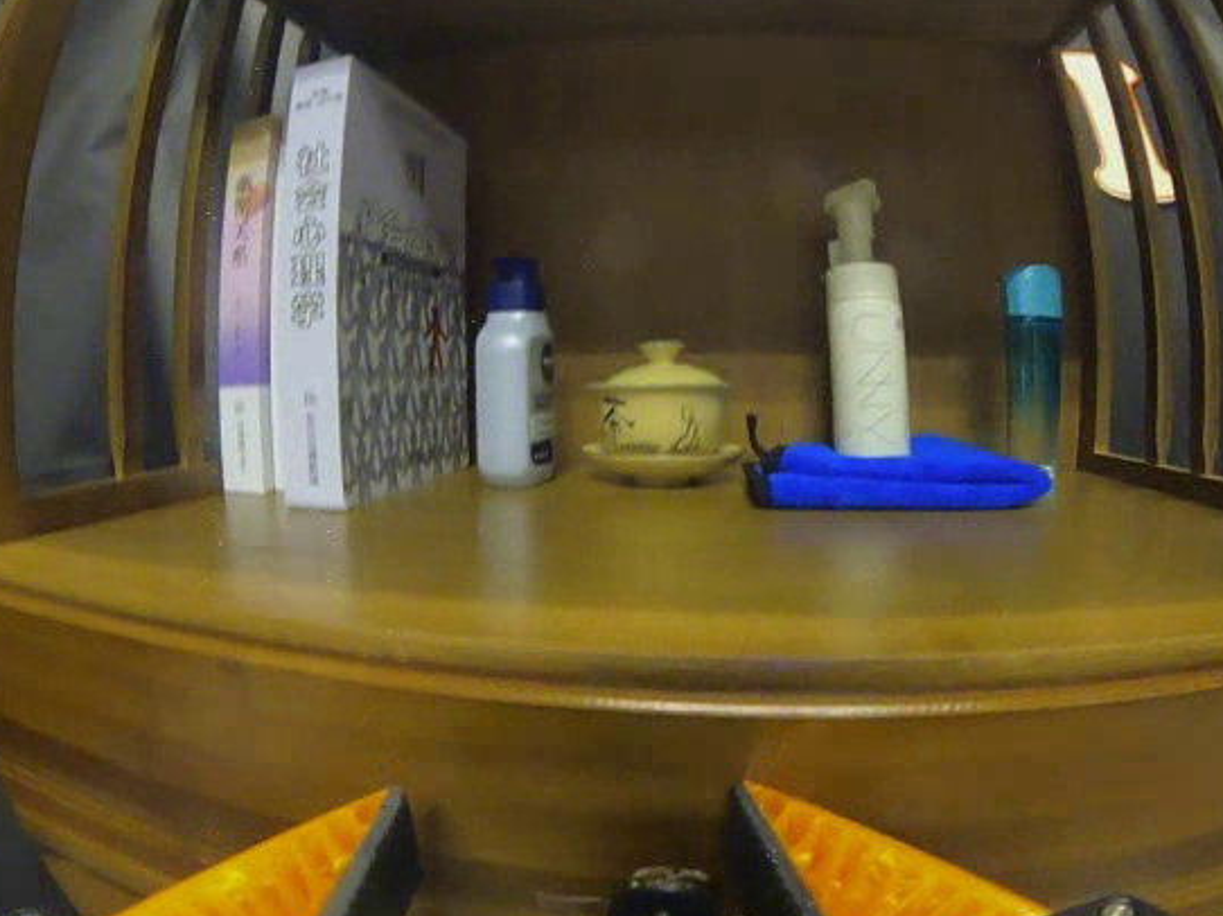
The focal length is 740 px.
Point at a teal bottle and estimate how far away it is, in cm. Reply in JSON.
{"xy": [1034, 359], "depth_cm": 34.9}
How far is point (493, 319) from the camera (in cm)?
37.7
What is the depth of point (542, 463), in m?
0.388
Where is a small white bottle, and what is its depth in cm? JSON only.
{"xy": [513, 380], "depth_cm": 37.2}
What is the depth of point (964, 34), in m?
0.374
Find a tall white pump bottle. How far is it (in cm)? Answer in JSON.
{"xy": [867, 323], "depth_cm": 37.5}
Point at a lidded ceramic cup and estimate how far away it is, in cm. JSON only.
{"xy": [662, 416], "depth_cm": 36.6}
